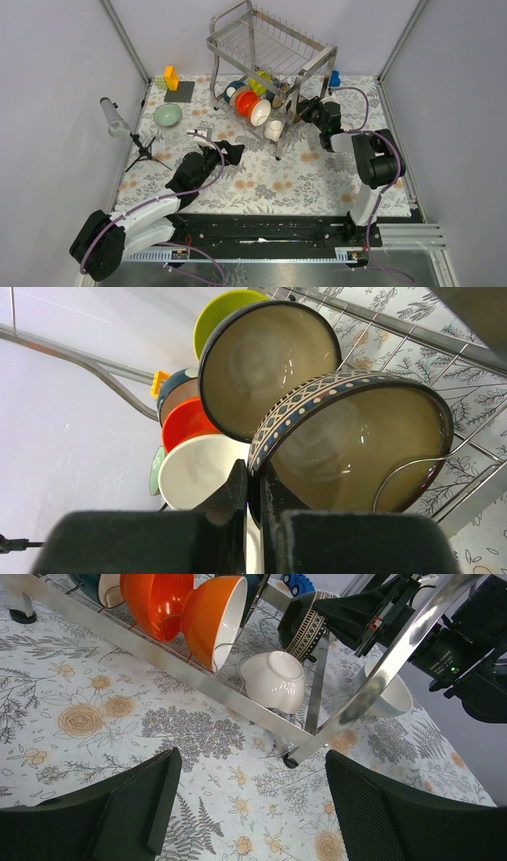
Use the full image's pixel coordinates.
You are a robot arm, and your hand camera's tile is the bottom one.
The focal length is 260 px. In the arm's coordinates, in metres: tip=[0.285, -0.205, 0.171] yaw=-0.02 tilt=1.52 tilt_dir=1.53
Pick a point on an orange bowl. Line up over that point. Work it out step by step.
Orange bowl: pixel (218, 616)
Spot straight below the gripper: (185, 821)
Gap right in the picture ≈ -0.025 m (measured parallel to the ground, though from here the point appears right of the landing spot)
Gap up in the picture ≈ 0.169 m
Picture right, in the arm's axes = (cos(yaw), sin(yaw)) = (cos(-0.02), sin(-0.02)) = (1.000, -0.020)
Picture up, in the arm's axes = (-sin(yaw), cos(yaw)) = (0.020, 1.000)
Move = gap right * picture right + gap up * picture up = -0.025 * (1.000, -0.020) + 0.169 * (0.020, 1.000) = (-0.022, 0.170) m
Target = tip + move = (0.285, -0.205) + (-0.022, 0.170) = (0.263, -0.035) m
Distance to move = sqrt((-0.022)^2 + 0.170^2) = 0.171 m
Lined up already (within 0.02 m)? 0.171 >= 0.02, so no
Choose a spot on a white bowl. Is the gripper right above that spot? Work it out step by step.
White bowl: pixel (275, 681)
Spot straight below the gripper: (185, 821)
Gap right in the picture ≈ 0.066 m
Gap up in the picture ≈ 0.153 m
Picture right, in the arm's axes = (cos(yaw), sin(yaw)) = (cos(-0.02), sin(-0.02)) = (1.000, -0.020)
Picture up, in the arm's axes = (-sin(yaw), cos(yaw)) = (0.020, 1.000)
Move = gap right * picture right + gap up * picture up = 0.066 * (1.000, -0.020) + 0.153 * (0.020, 1.000) = (0.069, 0.152) m
Target = tip + move = (0.285, -0.205) + (0.069, 0.152) = (0.354, -0.053) m
Distance to move = sqrt(0.069^2 + 0.152^2) = 0.167 m
Lined up (within 0.02 m)? 0.167 >= 0.02, so no
